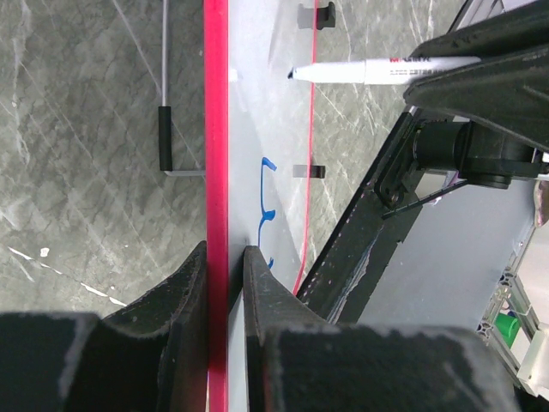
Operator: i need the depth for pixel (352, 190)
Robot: Somewhere near 0.466 m.
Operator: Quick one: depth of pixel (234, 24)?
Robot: Around 0.111 m.
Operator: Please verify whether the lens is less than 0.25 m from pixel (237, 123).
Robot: yes
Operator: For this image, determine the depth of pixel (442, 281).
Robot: The camera is 0.650 m from pixel (442, 281).
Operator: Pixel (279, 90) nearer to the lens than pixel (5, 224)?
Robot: yes
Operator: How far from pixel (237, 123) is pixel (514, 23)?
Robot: It comes to 0.100 m.
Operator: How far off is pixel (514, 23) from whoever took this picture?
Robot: It's 0.131 m away.
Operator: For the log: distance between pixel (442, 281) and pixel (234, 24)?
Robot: About 0.642 m.
